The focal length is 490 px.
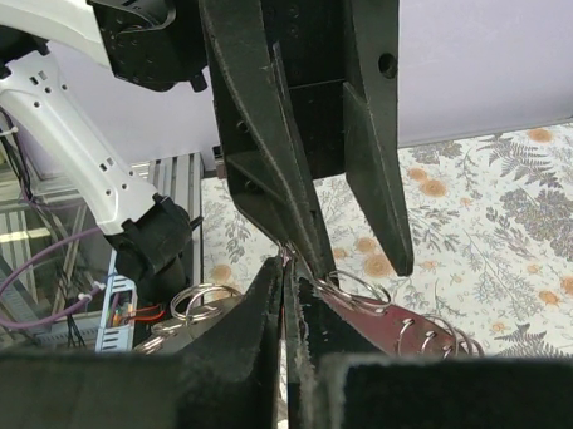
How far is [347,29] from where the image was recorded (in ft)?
0.64

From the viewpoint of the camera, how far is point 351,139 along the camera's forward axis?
0.717 feet

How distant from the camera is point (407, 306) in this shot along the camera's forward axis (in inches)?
23.84

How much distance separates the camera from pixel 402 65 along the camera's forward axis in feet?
2.67

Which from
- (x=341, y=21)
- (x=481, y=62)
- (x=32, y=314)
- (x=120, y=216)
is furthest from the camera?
(x=481, y=62)

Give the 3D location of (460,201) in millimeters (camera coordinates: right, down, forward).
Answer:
(260, -20, 732)

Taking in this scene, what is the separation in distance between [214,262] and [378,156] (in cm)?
52.6

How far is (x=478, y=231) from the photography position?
2.244ft

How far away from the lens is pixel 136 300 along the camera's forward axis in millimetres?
648

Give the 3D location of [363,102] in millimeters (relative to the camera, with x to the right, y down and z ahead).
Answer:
(30, -44, 191)

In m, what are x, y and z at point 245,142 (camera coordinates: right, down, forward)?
(-0.018, -0.031, 0.214)

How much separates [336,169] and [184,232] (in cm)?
36.6

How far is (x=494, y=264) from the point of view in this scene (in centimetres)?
64.1

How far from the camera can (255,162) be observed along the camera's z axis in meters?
0.21

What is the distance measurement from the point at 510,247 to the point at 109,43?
0.56 m

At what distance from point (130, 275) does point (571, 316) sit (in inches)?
20.43

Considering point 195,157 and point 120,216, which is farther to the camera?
point 195,157

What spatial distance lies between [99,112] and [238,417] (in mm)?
839

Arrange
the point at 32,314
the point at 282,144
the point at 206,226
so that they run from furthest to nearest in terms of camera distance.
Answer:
the point at 206,226 > the point at 32,314 > the point at 282,144

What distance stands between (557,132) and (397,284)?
44.2 cm

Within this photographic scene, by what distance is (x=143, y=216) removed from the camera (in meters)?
0.54

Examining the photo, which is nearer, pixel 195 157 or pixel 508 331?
pixel 508 331

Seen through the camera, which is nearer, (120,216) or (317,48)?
(317,48)
